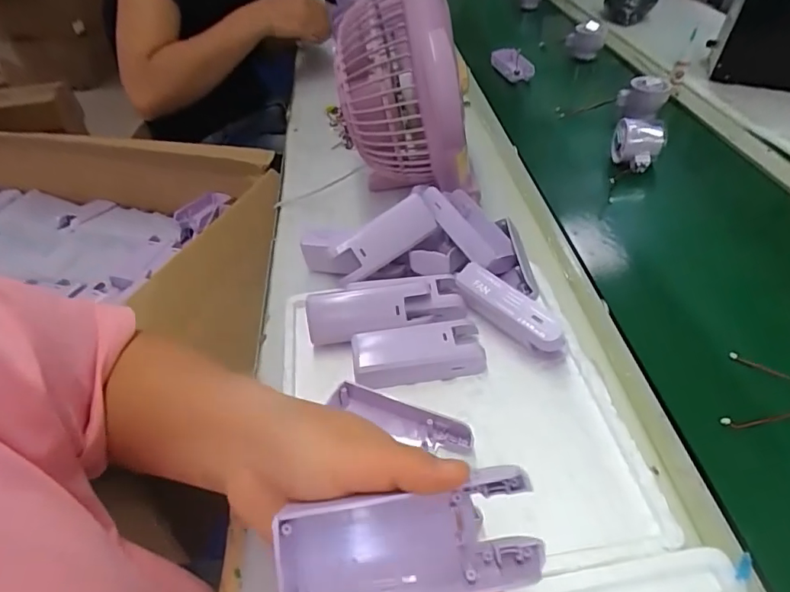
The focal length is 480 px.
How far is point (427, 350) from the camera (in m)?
0.393
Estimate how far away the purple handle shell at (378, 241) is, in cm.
45.7
